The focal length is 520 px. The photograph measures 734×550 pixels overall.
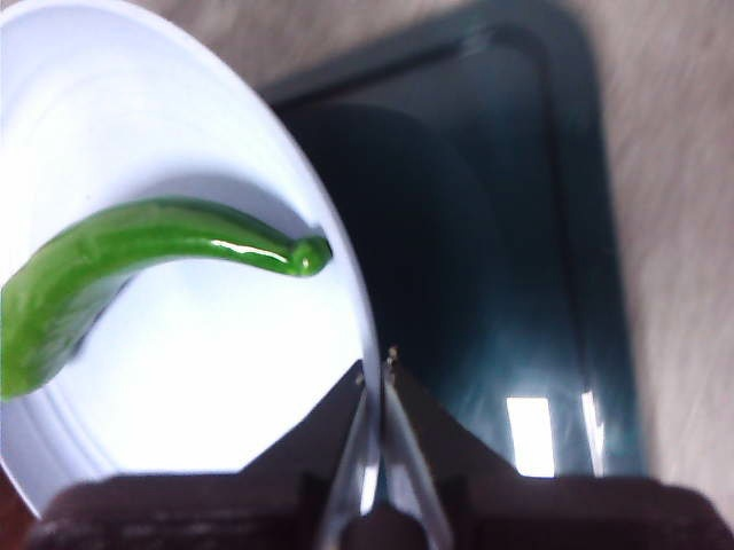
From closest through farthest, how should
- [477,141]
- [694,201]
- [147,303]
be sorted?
[694,201]
[477,141]
[147,303]

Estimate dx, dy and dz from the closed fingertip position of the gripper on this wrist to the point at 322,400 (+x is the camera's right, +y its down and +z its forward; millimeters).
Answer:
(-11, 0, -29)

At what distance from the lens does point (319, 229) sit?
0.140 m

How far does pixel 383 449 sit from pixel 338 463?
0.039 metres

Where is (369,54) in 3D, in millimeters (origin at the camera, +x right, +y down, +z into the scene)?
(-2, -73, 173)

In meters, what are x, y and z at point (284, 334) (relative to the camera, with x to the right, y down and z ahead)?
(-0.028, 0.019, 0.161)

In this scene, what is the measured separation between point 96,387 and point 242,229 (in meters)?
0.116

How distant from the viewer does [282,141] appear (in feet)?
0.369

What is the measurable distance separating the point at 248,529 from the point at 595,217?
12.6 cm

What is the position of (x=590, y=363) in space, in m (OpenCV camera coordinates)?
(0.062, 0.026, 0.150)

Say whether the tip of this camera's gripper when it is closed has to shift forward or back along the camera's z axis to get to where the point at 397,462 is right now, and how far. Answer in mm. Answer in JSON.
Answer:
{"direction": "back", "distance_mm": 29}

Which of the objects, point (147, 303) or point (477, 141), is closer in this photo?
point (477, 141)

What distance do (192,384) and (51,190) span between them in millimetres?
84

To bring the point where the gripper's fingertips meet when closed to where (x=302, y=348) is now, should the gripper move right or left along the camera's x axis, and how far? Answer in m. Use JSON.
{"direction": "left", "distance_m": 0.023}

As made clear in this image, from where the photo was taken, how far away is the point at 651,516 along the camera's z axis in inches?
2.10

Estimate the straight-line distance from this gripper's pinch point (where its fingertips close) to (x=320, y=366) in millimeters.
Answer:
27

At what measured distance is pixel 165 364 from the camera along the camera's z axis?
0.191 meters

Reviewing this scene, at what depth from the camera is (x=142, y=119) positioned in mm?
156

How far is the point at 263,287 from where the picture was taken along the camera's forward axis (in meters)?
0.161

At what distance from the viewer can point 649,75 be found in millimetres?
140

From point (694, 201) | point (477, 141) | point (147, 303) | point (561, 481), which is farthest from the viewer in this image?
point (147, 303)

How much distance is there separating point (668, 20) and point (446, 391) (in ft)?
0.411

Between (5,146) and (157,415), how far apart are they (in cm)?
10.9

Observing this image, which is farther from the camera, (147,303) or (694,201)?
(147,303)

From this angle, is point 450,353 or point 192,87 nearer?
point 192,87

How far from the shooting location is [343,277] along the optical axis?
0.376ft

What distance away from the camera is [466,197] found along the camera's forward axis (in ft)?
0.540
